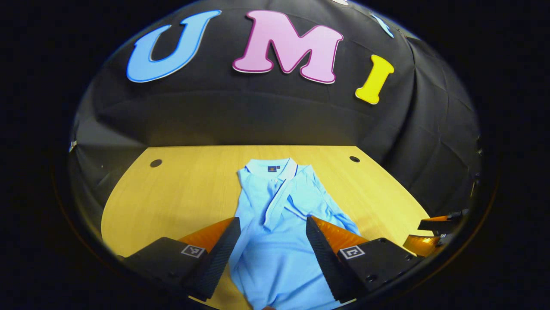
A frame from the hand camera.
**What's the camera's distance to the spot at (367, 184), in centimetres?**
41

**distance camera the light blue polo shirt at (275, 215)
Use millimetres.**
267

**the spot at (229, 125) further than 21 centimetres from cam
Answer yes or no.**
Yes

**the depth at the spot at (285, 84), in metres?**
0.39

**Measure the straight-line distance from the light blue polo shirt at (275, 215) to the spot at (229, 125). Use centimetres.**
37

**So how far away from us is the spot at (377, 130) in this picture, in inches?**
24

